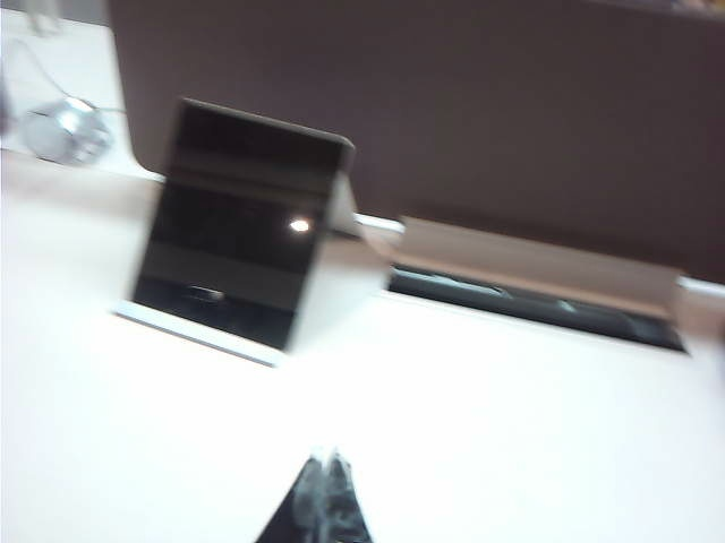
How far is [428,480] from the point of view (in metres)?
0.442

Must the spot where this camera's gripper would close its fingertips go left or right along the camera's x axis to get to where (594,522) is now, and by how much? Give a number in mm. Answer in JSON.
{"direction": "right", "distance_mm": 195}

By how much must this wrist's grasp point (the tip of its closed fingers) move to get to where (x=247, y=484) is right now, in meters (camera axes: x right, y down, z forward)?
(-0.090, 0.138, 0.325)

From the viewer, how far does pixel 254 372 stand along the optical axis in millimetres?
518

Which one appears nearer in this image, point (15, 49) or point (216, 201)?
point (216, 201)

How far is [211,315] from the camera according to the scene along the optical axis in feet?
1.802

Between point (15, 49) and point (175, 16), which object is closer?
point (175, 16)

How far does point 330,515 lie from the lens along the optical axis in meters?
0.405

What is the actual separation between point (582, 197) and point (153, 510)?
0.553 meters

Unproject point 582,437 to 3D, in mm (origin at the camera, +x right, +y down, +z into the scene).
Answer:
(205, 161, 496)

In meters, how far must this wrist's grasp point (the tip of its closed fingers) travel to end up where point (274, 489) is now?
0.361

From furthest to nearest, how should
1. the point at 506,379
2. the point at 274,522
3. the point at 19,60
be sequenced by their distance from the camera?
the point at 19,60 > the point at 506,379 > the point at 274,522

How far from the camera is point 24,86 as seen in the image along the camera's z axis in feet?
3.439

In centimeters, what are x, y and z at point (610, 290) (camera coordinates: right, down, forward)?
(31.6, 2.7, 67.9)

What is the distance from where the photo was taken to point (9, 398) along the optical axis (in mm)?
463

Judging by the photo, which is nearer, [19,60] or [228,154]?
[228,154]

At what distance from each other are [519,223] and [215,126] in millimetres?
388

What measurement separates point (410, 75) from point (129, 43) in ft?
1.156

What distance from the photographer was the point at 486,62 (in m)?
0.552

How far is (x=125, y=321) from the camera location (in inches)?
21.92

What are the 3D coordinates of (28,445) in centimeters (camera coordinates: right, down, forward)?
(-28.3, 14.6, 42.9)

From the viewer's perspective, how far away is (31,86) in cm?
105.2

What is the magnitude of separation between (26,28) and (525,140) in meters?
1.407

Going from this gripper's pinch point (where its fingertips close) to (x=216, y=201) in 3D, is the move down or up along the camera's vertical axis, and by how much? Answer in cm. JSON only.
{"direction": "up", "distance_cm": 11.0}

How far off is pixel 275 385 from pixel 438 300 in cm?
23.7

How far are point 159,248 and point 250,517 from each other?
30.5 centimetres

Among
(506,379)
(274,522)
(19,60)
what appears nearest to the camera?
(274,522)
